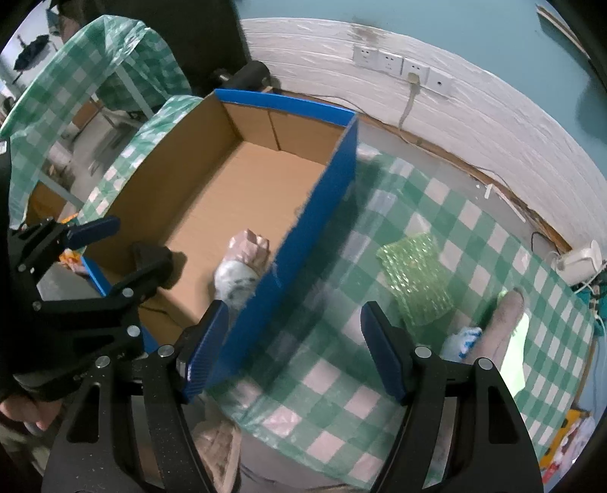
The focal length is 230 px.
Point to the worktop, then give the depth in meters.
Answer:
(334, 383), 0.220 meters

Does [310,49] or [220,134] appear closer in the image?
[220,134]

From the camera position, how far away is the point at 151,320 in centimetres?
21.7

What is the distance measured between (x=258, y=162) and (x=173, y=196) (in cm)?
14.3

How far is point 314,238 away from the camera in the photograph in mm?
265

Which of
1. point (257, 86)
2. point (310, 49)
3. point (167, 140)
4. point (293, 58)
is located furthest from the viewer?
point (257, 86)

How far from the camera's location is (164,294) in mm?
291

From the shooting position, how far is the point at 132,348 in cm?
8.6

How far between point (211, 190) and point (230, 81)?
693 mm

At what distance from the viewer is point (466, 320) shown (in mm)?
228

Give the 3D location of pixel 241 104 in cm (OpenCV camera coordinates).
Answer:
(-7.3, -20.1, 28.5)

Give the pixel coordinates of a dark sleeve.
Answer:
[14, 443]

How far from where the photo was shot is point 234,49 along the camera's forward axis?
2.309 ft

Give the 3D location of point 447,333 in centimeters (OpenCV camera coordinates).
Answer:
(18.9, 10.8, 22.9)

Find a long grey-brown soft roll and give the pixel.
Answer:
(501, 326)

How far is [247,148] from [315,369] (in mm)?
342

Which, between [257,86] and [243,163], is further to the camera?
[257,86]

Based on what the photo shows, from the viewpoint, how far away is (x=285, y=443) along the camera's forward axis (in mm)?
194

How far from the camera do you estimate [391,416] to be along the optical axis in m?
0.20

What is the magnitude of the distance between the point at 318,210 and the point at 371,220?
8.6cm
